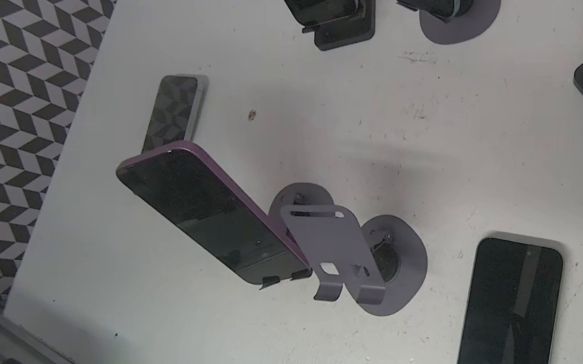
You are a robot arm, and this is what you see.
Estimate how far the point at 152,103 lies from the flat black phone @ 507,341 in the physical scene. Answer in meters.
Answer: Approximately 0.520 m.
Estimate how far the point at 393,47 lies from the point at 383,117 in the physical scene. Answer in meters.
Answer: Approximately 0.072 m.
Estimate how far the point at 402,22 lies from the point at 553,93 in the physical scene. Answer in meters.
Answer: Approximately 0.173 m.
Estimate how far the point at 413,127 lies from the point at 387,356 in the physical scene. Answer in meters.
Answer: Approximately 0.200 m.
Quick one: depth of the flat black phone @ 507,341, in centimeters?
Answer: Close to 24.5 cm.
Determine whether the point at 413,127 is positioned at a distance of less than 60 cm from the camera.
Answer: yes
